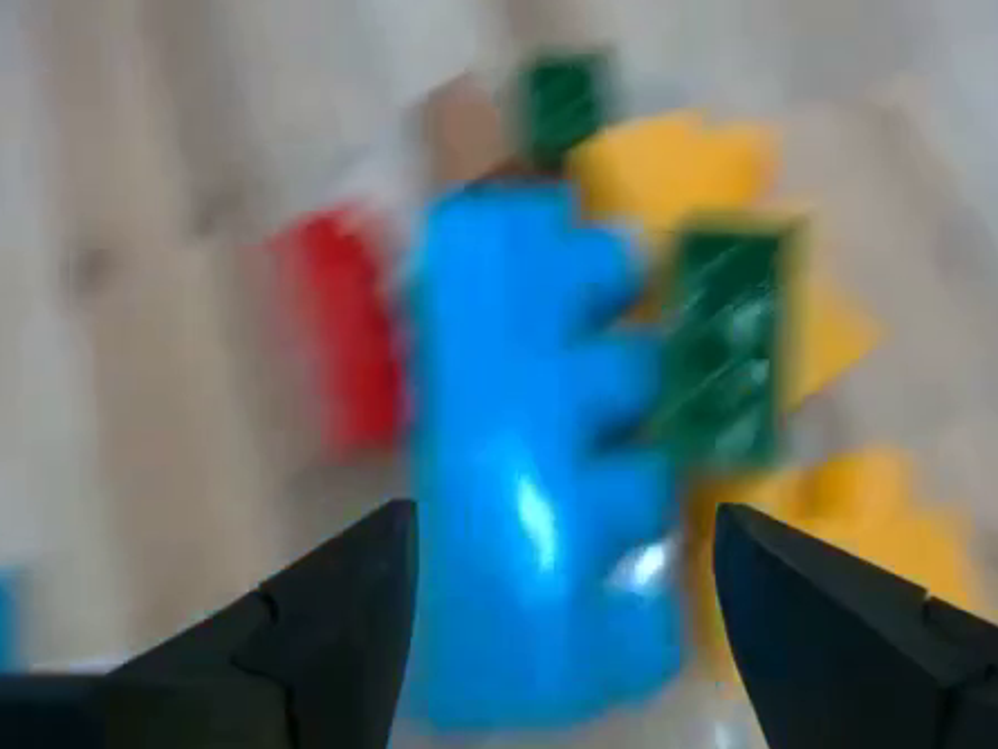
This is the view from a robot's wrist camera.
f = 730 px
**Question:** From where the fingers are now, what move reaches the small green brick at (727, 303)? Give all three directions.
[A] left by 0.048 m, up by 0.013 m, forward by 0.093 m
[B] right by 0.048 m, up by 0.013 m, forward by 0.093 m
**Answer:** [B]

